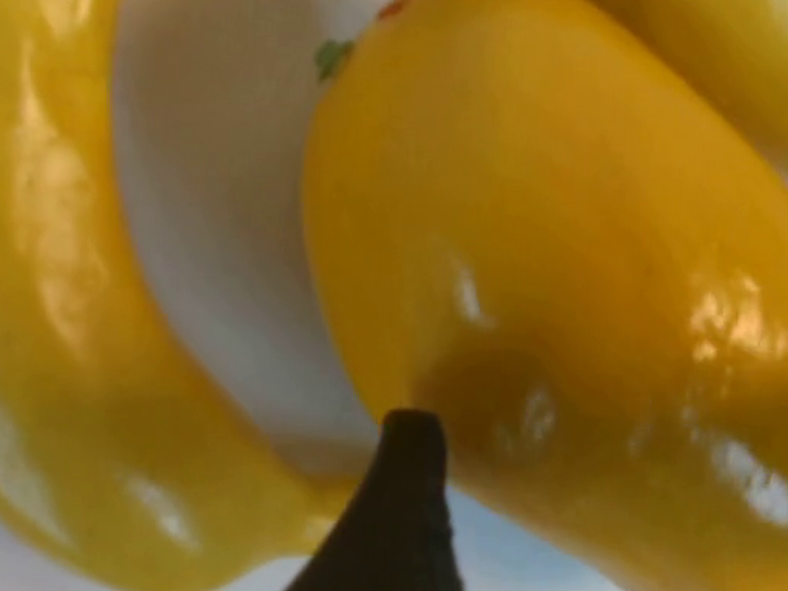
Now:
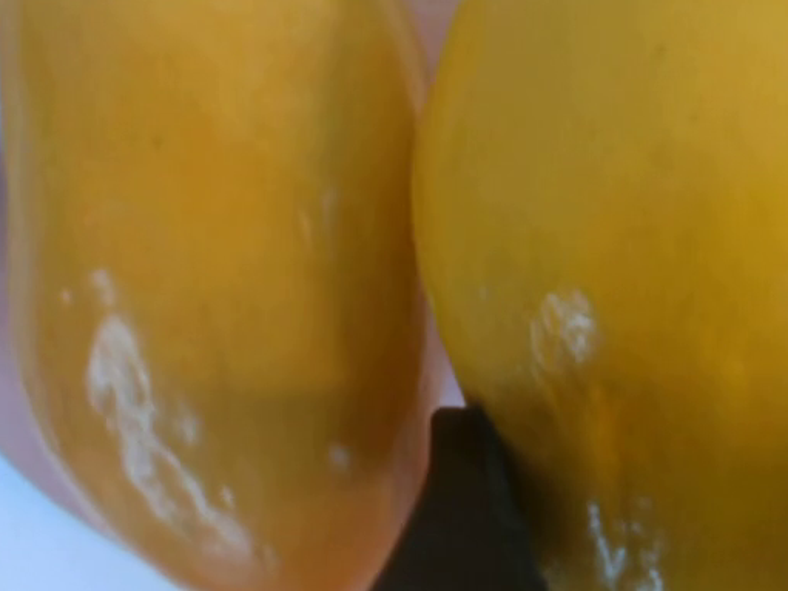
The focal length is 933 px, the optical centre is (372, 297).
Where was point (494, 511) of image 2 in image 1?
on the gripper
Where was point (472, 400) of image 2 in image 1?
on the gripper
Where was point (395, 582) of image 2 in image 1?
on the gripper
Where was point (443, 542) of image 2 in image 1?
on the gripper
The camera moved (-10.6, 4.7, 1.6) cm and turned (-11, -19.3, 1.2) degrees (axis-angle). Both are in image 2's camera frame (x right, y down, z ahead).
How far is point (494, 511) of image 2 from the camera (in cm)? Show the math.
Same point in image 1: it moves with the camera, so can't triangulate
Depth by eye ~ 8.2 cm
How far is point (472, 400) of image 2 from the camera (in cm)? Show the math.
Same point in image 1: it moves with the camera, so can't triangulate
Depth by eye ~ 10.8 cm
